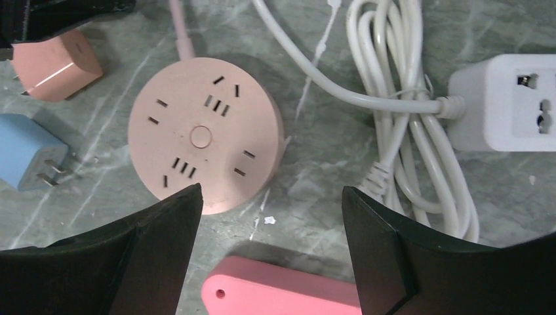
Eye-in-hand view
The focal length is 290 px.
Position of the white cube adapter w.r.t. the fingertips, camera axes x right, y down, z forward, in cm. (11.7, -4.6, -0.8)
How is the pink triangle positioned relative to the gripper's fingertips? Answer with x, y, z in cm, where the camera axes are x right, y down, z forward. (0.5, 6.6, 2.8)
